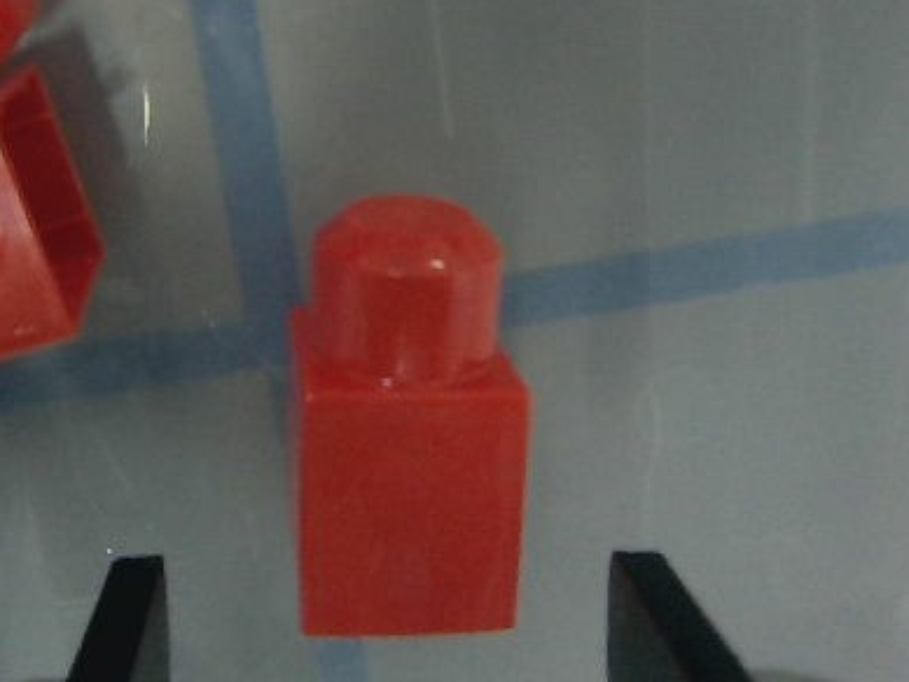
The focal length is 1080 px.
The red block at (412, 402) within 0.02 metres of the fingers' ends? No.
